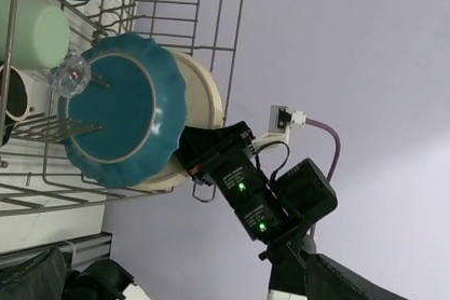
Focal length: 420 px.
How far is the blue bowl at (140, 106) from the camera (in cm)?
54.8
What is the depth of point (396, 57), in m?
0.838
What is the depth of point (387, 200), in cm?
85.2
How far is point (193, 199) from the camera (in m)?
0.925
